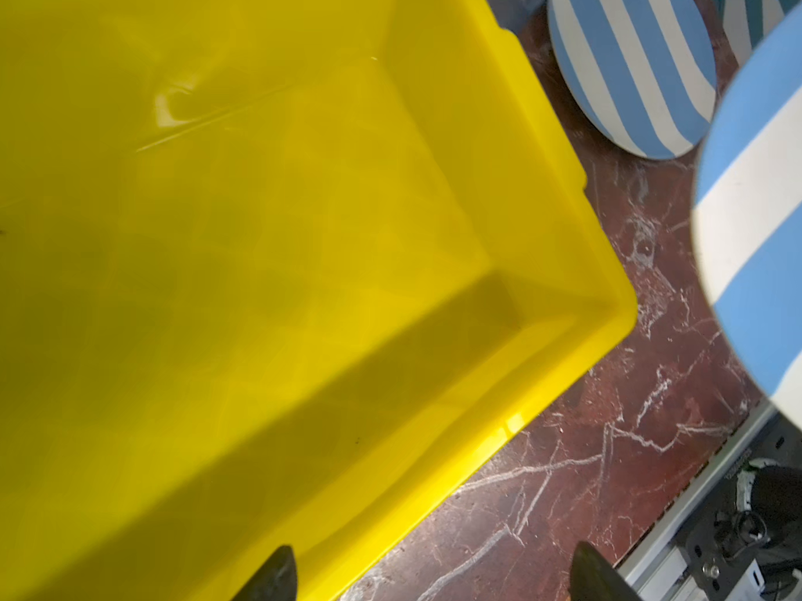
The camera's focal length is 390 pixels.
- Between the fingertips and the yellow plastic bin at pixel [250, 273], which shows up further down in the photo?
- In the photo, the fingertips appear further down.
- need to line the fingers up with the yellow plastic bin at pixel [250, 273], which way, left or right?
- Left for the yellow plastic bin at pixel [250, 273].
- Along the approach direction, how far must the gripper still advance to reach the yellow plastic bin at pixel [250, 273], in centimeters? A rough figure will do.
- That'd be 17 centimeters.
